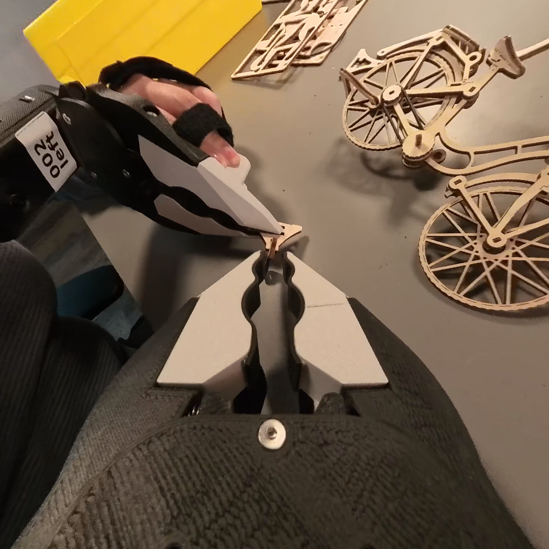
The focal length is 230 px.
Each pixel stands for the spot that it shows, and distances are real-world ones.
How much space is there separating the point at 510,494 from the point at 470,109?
0.751ft

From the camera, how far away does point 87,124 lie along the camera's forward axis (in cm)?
14.2

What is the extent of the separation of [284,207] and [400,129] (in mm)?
95

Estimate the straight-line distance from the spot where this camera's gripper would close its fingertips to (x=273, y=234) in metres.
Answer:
0.01

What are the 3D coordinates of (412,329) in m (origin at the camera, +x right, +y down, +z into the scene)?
(0.077, 0.030, 0.128)

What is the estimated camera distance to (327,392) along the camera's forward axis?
2.61 inches

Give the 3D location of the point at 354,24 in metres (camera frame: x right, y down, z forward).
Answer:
(0.090, -0.280, 0.257)

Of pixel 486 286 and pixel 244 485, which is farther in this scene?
pixel 486 286

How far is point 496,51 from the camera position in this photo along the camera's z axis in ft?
0.43

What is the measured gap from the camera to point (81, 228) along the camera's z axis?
1549 millimetres

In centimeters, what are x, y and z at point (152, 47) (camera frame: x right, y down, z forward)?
(-15.0, -28.0, 28.4)

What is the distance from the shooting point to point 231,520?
3.9 cm

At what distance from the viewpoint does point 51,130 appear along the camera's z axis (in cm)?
14.7

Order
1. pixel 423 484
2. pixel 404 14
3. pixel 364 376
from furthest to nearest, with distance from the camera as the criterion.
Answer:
pixel 404 14, pixel 364 376, pixel 423 484

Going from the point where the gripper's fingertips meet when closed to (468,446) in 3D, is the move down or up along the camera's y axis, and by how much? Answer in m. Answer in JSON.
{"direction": "down", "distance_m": 0.052}

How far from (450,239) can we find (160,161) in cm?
18.4

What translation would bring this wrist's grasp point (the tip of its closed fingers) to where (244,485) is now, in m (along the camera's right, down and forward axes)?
(-0.005, 0.053, -0.110)

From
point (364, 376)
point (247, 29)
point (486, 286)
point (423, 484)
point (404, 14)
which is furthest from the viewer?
point (247, 29)

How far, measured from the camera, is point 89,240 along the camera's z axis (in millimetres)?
1464

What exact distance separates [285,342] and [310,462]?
4.02 inches

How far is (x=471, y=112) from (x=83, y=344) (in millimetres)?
372

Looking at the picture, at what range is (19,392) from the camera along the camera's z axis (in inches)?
5.91

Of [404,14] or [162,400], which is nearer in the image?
[162,400]

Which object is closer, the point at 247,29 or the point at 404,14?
the point at 404,14

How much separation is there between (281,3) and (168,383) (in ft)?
1.66

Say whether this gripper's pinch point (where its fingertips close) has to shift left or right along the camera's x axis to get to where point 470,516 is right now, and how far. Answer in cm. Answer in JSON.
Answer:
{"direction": "right", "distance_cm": 3.4}

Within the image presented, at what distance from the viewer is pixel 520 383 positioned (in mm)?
106
